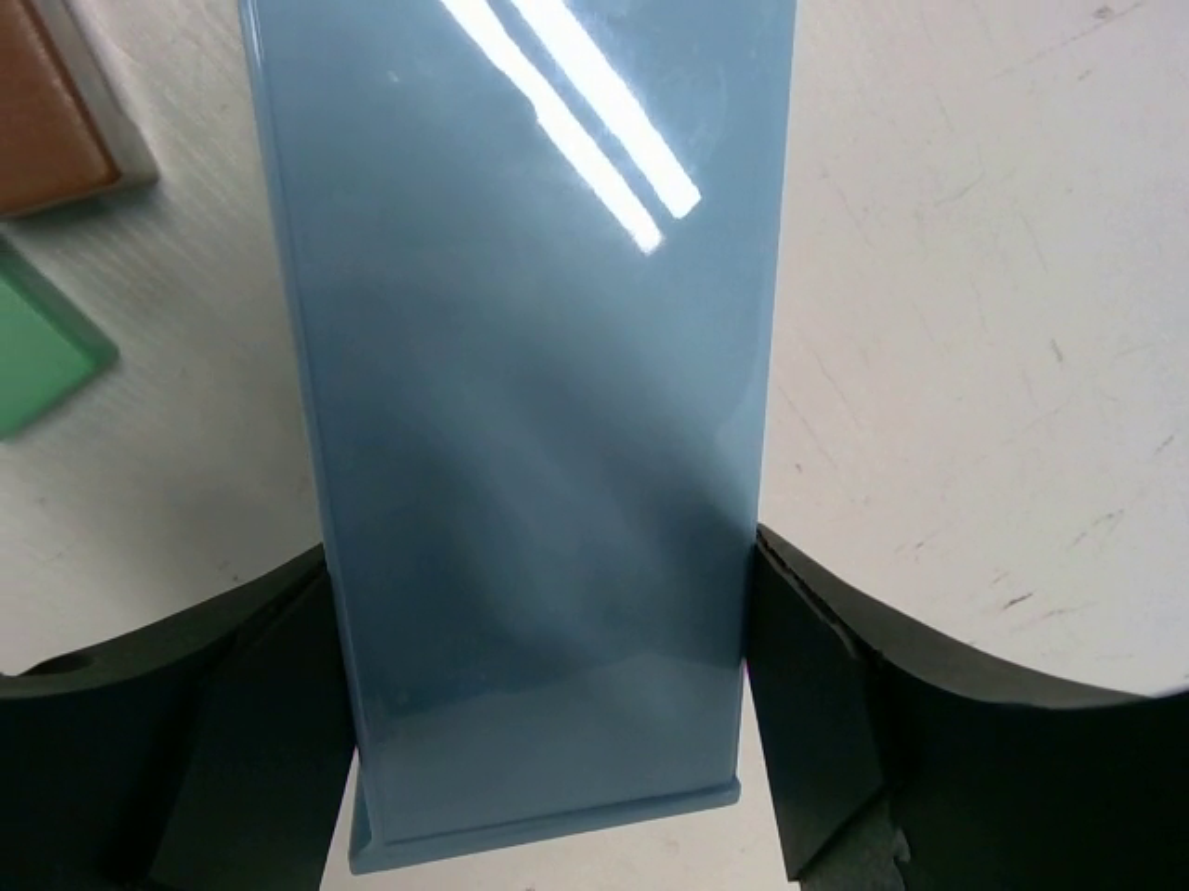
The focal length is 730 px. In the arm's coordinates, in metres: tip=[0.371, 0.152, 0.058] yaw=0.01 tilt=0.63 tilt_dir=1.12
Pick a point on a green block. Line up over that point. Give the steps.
Green block: at (51, 348)
Going straight down, the gripper lands at: (564, 537)
Error right in the image ≈ -0.093 m
Error up in the image ≈ 0.039 m
Image right, in the arm's axes = (cos(yaw), sin(yaw)) = (cos(0.01), sin(0.01)) = (1.000, 0.010)
Image up, in the arm's axes = (-sin(yaw), cos(yaw)) = (-0.010, 1.000)
Move = error right × image right + error up × image up = -0.093 × (1.000, 0.010) + 0.039 × (-0.010, 1.000) = (-0.093, 0.038) m
Goal = tip + move = (0.371, 0.152) + (-0.093, 0.038) = (0.278, 0.190) m
Length of the move = √((-0.093)² + 0.038²) = 0.100 m
Lined up already (within 0.02 m)? 0.100 ≥ 0.02, so no
